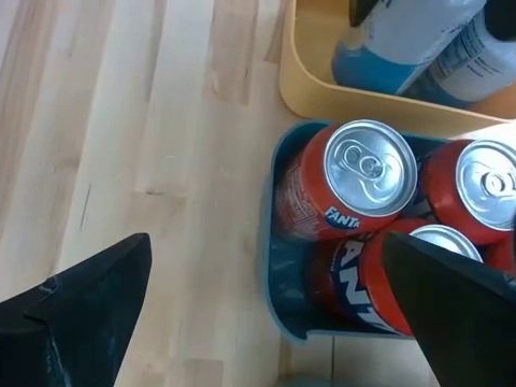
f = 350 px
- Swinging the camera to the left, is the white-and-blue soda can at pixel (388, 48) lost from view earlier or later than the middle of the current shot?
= earlier
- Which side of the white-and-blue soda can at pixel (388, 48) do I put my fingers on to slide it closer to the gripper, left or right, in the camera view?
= right
